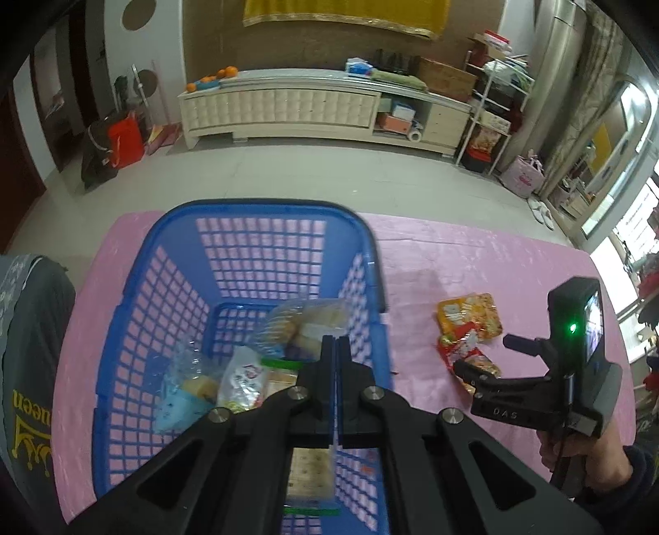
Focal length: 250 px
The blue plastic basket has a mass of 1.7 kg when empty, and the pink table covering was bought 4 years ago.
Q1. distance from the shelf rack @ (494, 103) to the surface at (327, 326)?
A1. Best guess: 1581 mm.

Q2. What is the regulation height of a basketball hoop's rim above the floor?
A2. The rim of a regulation basketball hoop is 10 feet, or about 3.05 metres, above the floor.

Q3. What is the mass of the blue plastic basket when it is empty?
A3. The blue plastic basket has a mass of 1.7 kg when empty.

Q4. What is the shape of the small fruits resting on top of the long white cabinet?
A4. Round

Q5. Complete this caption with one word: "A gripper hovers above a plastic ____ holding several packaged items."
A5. Basket

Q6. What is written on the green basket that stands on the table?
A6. The basket is blue, with no visible writing.

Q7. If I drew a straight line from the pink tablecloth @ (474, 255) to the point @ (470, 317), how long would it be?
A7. roughly 118 mm

